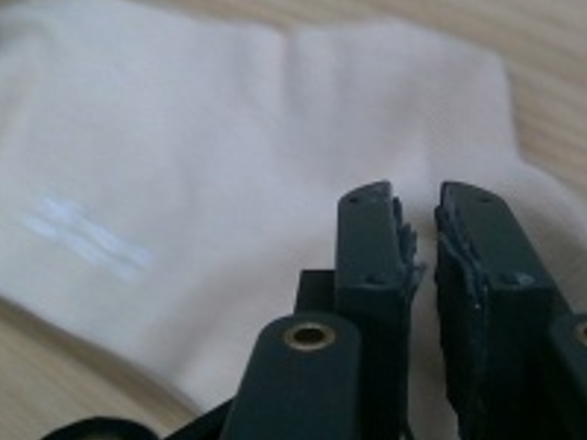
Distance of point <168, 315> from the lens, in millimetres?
124 mm.

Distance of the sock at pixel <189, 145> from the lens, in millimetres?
158 mm.

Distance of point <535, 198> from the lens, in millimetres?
102 mm.

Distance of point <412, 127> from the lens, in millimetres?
126 mm.

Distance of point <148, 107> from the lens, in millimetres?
169 mm.

